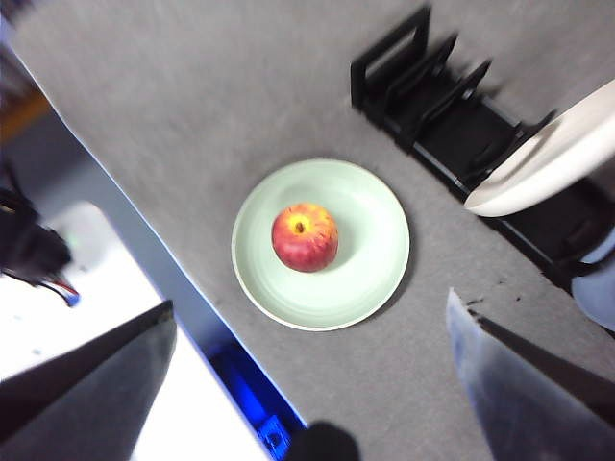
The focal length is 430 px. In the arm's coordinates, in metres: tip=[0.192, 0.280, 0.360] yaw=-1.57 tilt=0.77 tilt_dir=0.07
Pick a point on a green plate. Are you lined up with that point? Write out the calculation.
Green plate: pixel (333, 298)
Where the gripper would land if lowered vertically: (333, 381)
Offset right in the picture: about 0.001 m
Offset up in the picture: about 0.086 m
Picture right, in the arm's axes = (cos(yaw), sin(yaw)) = (cos(-1.57), sin(-1.57)) = (0.001, -1.000)
Picture up, in the arm's axes = (-sin(yaw), cos(yaw)) = (1.000, 0.001)
Move = offset right * picture right + offset up * picture up = 0.001 * (0.001, -1.000) + 0.086 * (1.000, 0.001) = (0.086, -0.001) m
New position = tip + move = (0.192, 0.280) + (0.086, -0.001) = (0.278, 0.279) m
Distance to move = sqrt(0.086^2 + (-0.001)^2) = 0.086 m
Lined up (within 0.02 m)? 0.086 >= 0.02, so no
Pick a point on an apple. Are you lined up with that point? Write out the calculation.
Apple: pixel (304, 230)
Where the gripper would land if lowered vertically: (333, 381)
Offset right in the picture: about -0.028 m
Offset up in the picture: about 0.141 m
Picture right, in the arm's axes = (cos(yaw), sin(yaw)) = (cos(-1.57), sin(-1.57)) = (0.001, -1.000)
Picture up, in the arm's axes = (-sin(yaw), cos(yaw)) = (1.000, 0.001)
Move = offset right * picture right + offset up * picture up = -0.028 * (0.001, -1.000) + 0.141 * (1.000, 0.001) = (0.141, 0.028) m
New position = tip + move = (0.192, 0.280) + (0.141, 0.028) = (0.333, 0.308) m
Distance to move = sqrt(0.141^2 + 0.028^2) = 0.144 m
Lined up (within 0.02 m)? 0.144 >= 0.02, so no
